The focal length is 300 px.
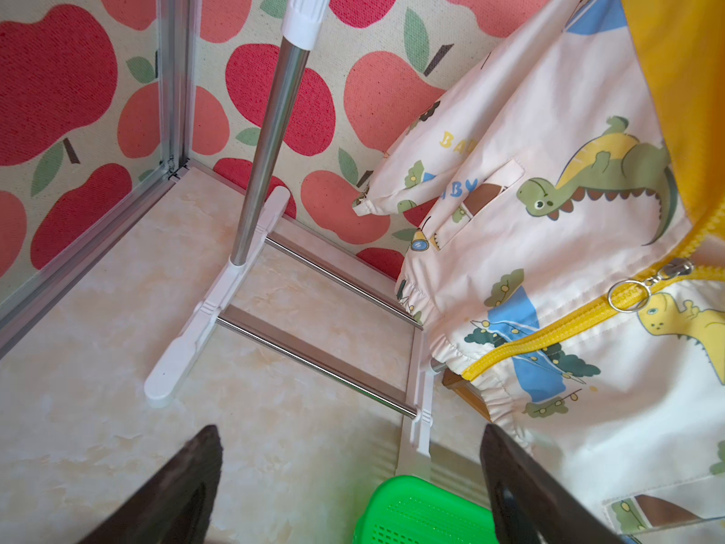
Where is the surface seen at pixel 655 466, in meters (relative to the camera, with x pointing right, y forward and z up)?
(0.222, 0.241, -0.138)

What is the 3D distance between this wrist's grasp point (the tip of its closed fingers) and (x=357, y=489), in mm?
414

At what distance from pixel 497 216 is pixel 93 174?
532mm

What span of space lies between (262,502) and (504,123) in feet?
1.572

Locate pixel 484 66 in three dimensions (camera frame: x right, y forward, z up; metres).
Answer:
(0.120, 0.302, 0.190)

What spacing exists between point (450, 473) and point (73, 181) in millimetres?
690

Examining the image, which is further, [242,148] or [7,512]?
[242,148]

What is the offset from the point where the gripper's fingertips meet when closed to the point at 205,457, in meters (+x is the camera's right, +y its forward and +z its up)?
(-0.040, -0.013, 0.001)

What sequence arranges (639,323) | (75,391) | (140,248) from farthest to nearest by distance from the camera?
(140,248) → (75,391) → (639,323)

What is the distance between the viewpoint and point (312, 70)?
1.406 ft

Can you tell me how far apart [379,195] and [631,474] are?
1.107ft

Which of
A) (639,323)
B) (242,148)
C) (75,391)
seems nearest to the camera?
(639,323)

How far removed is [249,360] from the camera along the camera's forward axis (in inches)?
17.54

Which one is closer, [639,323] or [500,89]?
[639,323]

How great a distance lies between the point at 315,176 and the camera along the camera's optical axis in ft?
1.810

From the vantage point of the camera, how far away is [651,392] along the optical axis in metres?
0.238

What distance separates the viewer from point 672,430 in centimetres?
23.3

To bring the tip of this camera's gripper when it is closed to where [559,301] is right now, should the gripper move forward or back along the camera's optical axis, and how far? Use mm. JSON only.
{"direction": "forward", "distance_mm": 172}

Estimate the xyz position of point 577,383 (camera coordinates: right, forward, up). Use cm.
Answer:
(18.8, 27.5, -9.1)

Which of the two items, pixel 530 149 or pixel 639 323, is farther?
pixel 530 149

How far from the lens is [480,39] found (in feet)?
1.207

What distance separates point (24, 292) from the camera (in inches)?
14.31

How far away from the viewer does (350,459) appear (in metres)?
0.450

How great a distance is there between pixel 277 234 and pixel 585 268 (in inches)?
18.76

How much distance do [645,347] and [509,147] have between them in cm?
18.7

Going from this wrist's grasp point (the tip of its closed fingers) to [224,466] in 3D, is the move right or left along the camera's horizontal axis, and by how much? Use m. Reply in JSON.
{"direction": "left", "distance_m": 0.169}

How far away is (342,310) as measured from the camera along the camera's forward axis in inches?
22.25
